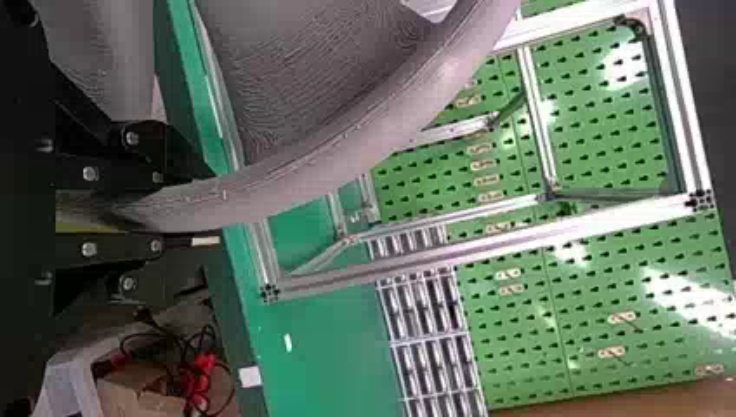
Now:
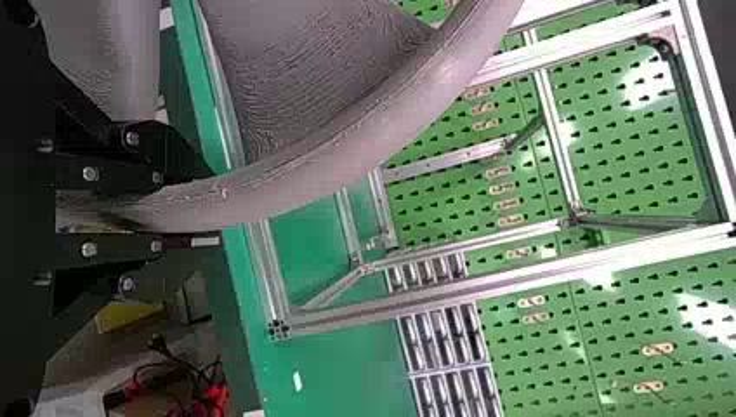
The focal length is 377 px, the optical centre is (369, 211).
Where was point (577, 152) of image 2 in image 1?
[556, 130]
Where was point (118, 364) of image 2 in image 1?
[104, 334]
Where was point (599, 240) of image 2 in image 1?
[574, 213]
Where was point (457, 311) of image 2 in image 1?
[437, 283]
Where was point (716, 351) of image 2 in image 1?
[673, 319]
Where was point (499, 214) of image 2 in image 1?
[479, 190]
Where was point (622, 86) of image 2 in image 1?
[601, 66]
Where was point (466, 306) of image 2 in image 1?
[446, 278]
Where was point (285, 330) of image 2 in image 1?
[277, 294]
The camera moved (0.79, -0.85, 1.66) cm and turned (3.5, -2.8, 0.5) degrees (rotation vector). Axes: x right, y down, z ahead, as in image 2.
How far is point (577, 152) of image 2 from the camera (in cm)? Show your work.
In image 1: (556, 130)
Lens distortion: small
Without the rotation = (556, 130) rotated by (-3.5, 2.8, -0.5) degrees = (577, 150)
Disparity in y = 150 - 152 = -2 px, too small to triangulate
Depth by eye: about 109.3 cm
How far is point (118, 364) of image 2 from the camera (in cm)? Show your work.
In image 1: (104, 334)
Lens distortion: small
Without the rotation = (104, 334) rotated by (-3.5, 2.8, -0.5) degrees = (126, 358)
Disparity in x = 126 - 118 = 8 px, too small to triangulate
Depth by eye: about 82.5 cm
